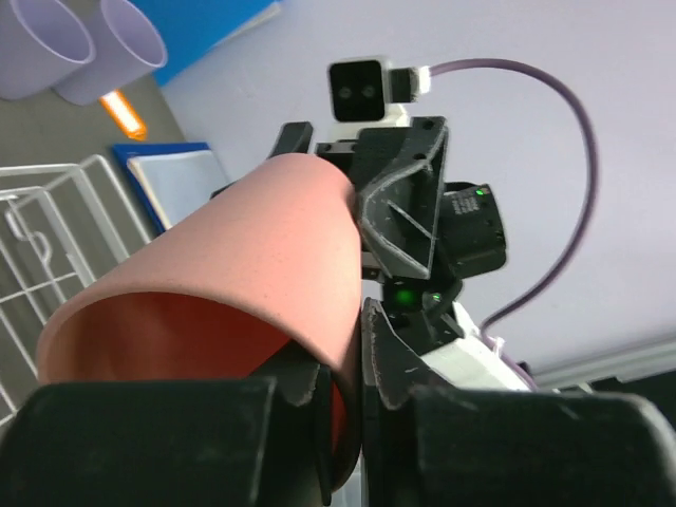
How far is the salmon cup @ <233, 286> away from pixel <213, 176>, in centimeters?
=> 71.2 cm.
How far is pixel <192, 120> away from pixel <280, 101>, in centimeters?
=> 18.3 cm.
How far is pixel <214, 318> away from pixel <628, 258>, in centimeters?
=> 71.7 cm.
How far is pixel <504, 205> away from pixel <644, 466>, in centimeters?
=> 70.5 cm.
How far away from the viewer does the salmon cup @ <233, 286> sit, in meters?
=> 0.088 m.
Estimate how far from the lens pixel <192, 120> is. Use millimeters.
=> 777 mm.
